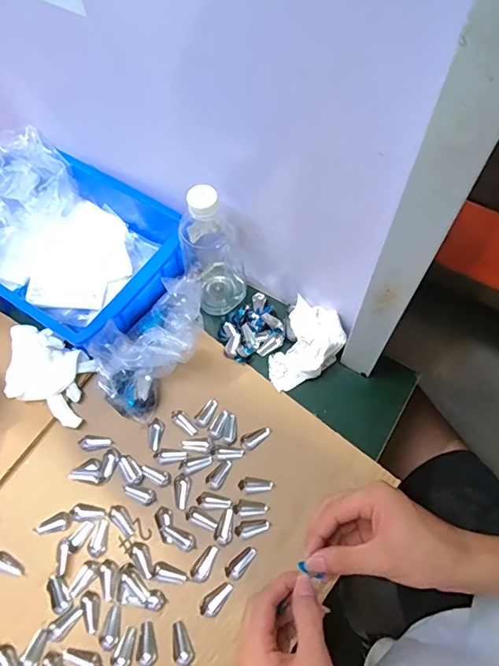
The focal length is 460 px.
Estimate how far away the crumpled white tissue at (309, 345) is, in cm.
56.9
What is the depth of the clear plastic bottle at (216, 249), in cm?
55.8
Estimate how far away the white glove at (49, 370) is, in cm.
55.9
